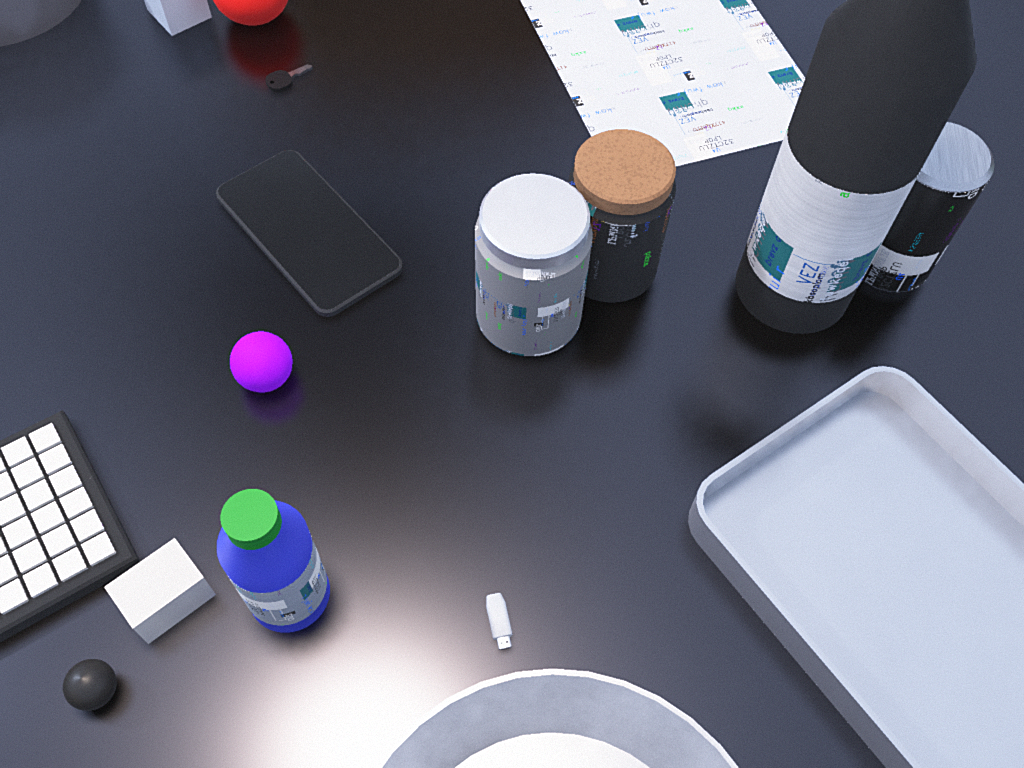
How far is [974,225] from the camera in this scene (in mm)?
804

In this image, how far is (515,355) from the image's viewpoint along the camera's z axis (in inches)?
28.74

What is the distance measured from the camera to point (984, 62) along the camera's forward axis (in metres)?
0.91

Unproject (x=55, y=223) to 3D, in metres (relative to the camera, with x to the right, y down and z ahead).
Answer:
(-0.363, -0.128, 0.785)

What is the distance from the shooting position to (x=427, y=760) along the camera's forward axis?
56.1cm

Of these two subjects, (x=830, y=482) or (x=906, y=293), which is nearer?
(x=830, y=482)

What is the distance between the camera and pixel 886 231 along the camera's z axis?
2.180 feet

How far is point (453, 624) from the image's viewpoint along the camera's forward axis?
625 millimetres

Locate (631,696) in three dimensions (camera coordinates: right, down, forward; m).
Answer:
(0.068, 0.179, 0.564)

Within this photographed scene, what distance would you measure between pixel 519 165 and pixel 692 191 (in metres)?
0.14

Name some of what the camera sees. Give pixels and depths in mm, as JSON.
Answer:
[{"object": "ball", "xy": [89, 684], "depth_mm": 573}, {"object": "can", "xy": [932, 210], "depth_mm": 683}]

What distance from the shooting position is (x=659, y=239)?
0.71 metres

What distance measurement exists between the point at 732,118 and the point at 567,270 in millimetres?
308

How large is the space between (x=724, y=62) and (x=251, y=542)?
627 mm

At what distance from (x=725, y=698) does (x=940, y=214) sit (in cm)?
36.1

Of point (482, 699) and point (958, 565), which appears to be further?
point (958, 565)

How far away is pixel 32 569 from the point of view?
623 mm

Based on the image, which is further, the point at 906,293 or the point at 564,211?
the point at 906,293
